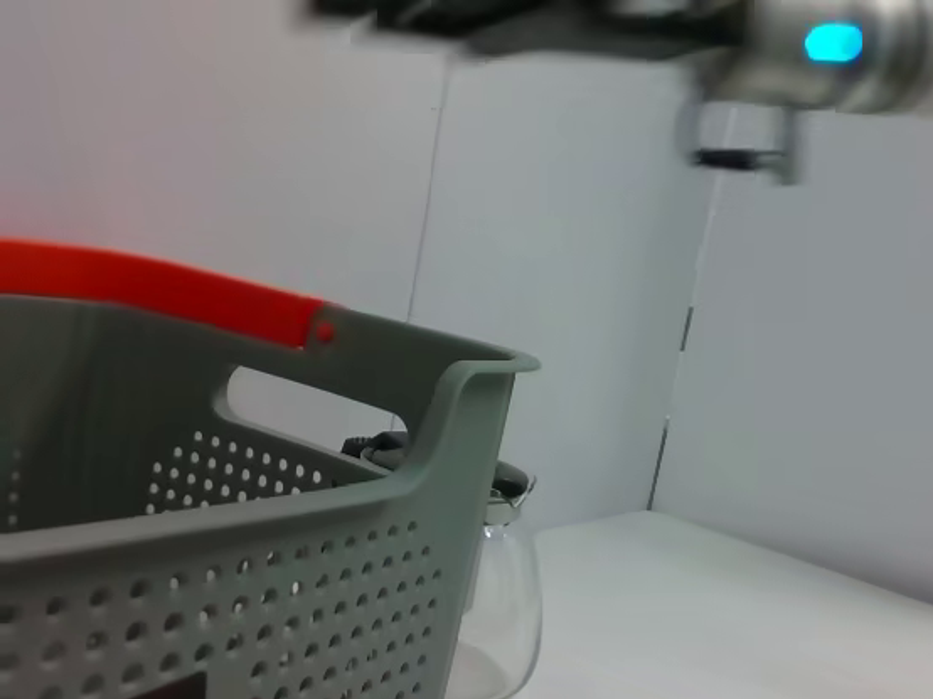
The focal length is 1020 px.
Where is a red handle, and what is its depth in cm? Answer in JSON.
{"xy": [154, 287], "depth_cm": 48.5}
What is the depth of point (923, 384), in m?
0.91
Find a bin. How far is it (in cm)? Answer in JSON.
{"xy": [337, 590], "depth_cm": 29.7}
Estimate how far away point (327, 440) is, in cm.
65.7
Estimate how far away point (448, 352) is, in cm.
40.4
